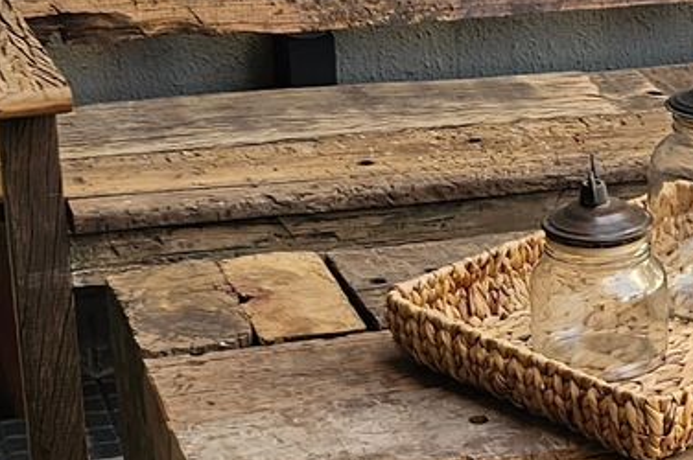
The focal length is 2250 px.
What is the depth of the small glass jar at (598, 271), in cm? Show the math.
Endpoints: (594, 161), (592, 376)
Actual size ≈ 21.7 cm
Apparent size = sqrt((594 - 592)^2 + (376 - 161)^2) = 215 px
Distance from the camera = focal length * actual size / apparent size = 2250 * 21.7 / 215 = 227.1 cm
